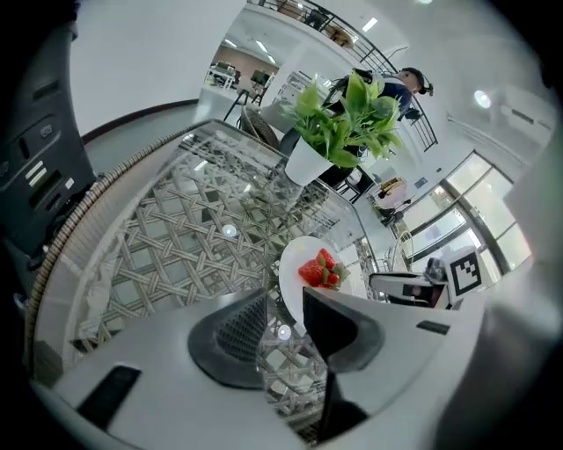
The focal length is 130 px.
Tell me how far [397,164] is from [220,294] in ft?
19.932

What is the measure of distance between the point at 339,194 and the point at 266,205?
1.312 feet

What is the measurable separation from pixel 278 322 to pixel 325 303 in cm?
11.1

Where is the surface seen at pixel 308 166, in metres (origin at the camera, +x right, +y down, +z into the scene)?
(0.058, -0.137, 0.294)

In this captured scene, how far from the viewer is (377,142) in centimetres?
23.6

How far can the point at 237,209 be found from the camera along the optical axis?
20.4cm

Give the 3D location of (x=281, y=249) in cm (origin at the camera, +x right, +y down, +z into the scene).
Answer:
(-0.3, 4.0, 21.3)

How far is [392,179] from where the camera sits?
3908mm

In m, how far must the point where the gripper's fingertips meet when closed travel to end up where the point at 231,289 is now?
0.076

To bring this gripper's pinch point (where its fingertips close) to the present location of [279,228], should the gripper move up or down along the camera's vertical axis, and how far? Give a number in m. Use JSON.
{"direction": "up", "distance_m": 0.047}

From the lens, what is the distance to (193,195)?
17.0 cm

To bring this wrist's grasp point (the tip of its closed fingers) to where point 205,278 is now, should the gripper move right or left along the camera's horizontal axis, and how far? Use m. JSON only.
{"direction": "left", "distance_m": 0.094}

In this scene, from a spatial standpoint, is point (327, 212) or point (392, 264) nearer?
point (327, 212)

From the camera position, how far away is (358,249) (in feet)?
1.206

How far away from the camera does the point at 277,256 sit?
7.91 inches

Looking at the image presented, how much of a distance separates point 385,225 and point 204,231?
536.5 cm

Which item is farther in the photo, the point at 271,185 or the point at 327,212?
the point at 327,212

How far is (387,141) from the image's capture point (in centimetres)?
23.4

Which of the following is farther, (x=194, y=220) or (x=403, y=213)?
(x=403, y=213)

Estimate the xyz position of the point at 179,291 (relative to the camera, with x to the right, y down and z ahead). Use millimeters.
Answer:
(-104, 67, 105)

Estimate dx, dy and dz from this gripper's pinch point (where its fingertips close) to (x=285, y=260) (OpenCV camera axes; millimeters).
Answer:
(-5, -5, 65)

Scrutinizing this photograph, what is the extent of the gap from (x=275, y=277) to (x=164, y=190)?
20.0 centimetres

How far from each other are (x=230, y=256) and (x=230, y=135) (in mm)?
327

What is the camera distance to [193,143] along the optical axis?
219mm

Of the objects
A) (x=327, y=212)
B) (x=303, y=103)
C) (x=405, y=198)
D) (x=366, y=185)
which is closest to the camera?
(x=303, y=103)

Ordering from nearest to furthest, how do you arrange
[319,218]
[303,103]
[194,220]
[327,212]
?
1. [194,220]
2. [303,103]
3. [319,218]
4. [327,212]

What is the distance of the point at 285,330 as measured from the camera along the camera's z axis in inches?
5.59
